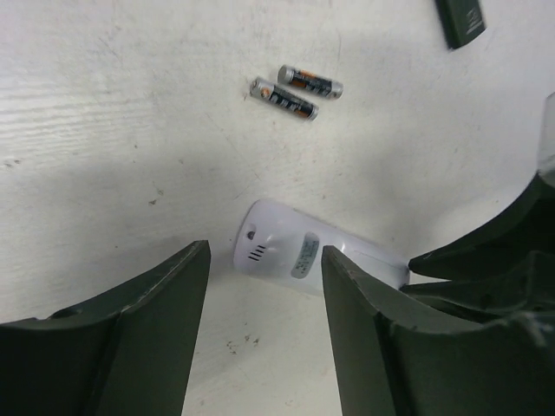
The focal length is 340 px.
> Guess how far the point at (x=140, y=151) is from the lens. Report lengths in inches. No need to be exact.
7 in.
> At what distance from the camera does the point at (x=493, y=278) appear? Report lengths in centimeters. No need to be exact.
17 cm.
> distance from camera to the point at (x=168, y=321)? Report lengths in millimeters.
98 mm.
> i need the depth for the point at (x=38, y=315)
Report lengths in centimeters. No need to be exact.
15 cm.
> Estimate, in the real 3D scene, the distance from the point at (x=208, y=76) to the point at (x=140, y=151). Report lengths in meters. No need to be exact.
0.05 m.
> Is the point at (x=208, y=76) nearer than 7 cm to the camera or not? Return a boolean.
False
